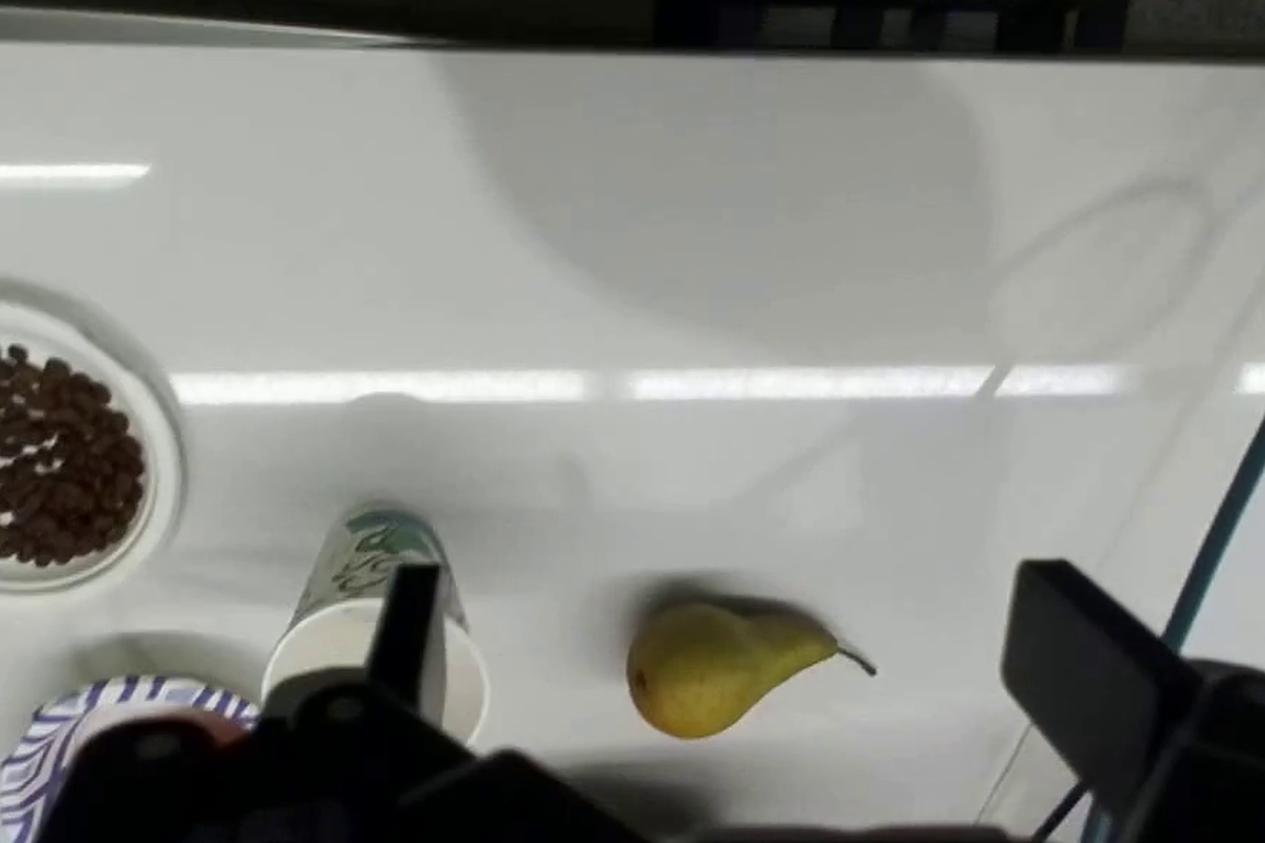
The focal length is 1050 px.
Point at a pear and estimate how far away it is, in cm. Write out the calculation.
Pixel: (719, 671)
Edges: (687, 602), (755, 702)
Size in the image = √((755 − 687)² + (702 − 602)²) = 121 px
Physical size ≈ 5.7 cm
Depth = focal length × physical size / size in the image = 1050 × 5.7 / 121 = 49.5 cm
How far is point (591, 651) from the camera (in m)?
0.54
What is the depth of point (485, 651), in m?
0.54
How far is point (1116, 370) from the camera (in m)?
0.50
